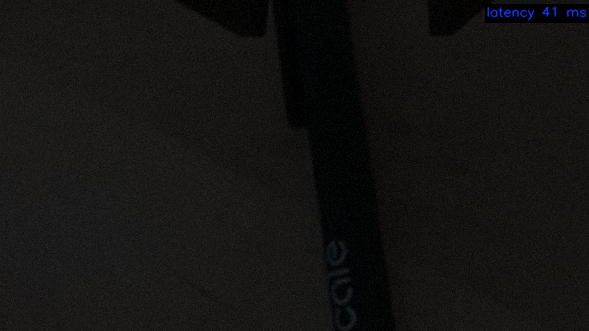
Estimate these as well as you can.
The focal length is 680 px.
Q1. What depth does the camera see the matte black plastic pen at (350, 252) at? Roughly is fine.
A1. 118 mm

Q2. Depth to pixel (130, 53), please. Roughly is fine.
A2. 147 mm

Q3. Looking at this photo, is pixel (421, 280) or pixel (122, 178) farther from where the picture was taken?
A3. Pixel (122, 178)

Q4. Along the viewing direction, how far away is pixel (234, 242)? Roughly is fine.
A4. 131 mm

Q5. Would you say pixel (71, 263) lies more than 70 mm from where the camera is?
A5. Yes

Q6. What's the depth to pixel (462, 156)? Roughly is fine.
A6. 121 mm

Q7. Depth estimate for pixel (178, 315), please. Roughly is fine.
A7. 132 mm

